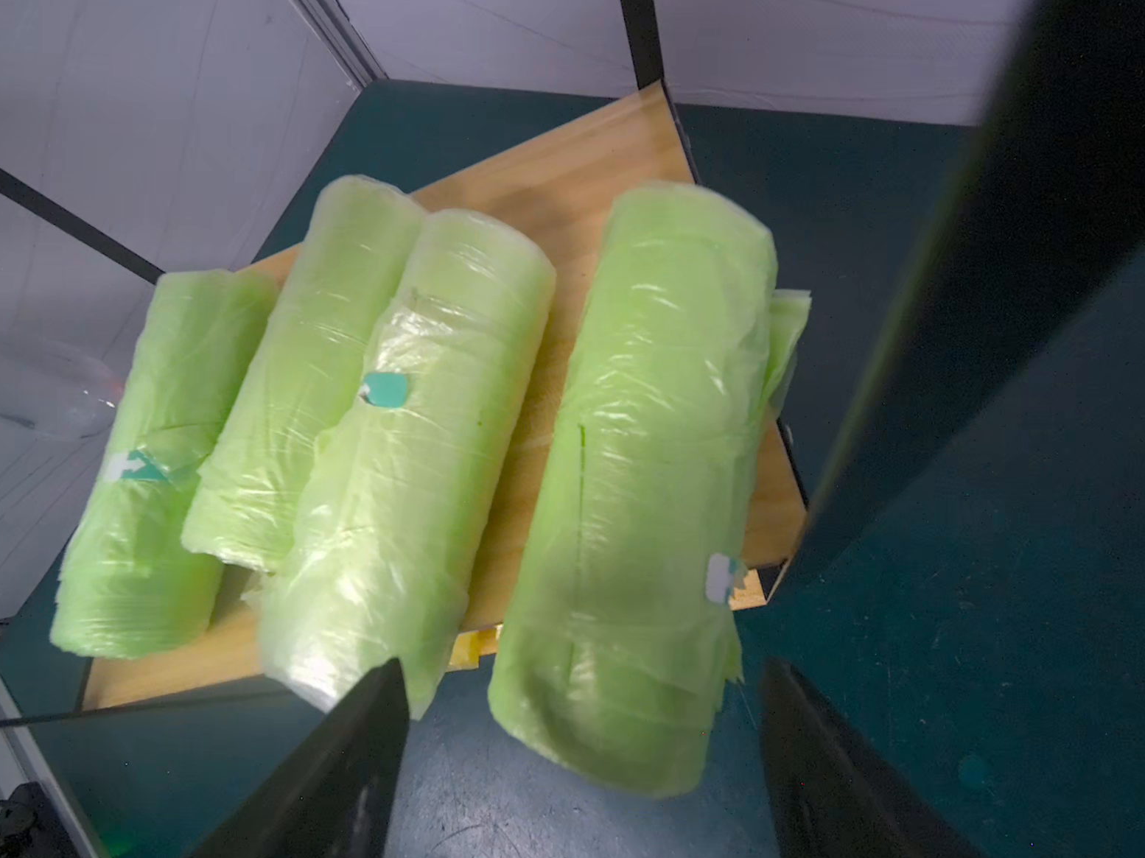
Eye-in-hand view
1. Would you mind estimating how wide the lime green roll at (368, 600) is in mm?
52 millimeters
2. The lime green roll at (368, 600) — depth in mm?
129 millimeters
